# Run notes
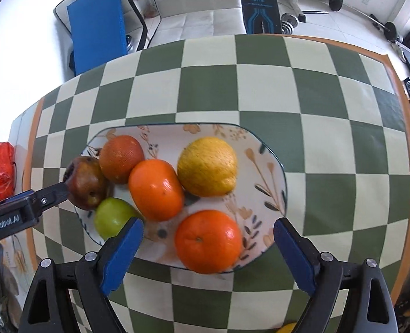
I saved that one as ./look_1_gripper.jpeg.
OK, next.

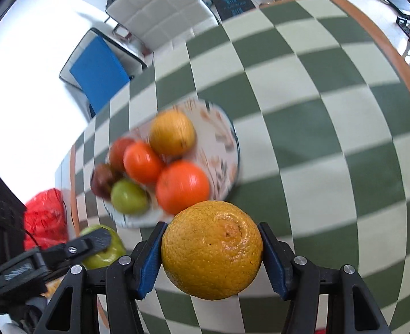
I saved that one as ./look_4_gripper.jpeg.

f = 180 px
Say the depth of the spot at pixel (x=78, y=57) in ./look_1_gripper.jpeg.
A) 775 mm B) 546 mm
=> B
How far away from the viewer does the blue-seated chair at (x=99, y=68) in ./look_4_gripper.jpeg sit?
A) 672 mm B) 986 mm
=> A
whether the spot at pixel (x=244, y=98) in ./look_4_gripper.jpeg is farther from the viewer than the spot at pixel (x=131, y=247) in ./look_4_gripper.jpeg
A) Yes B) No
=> B
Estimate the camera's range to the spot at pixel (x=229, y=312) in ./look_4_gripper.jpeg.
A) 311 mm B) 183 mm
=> B
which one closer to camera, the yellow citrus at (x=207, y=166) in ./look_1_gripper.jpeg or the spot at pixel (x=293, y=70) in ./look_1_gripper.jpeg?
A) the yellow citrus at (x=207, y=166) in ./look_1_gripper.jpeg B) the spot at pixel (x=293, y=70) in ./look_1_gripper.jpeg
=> A
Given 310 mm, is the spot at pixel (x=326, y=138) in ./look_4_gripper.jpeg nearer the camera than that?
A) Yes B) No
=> A
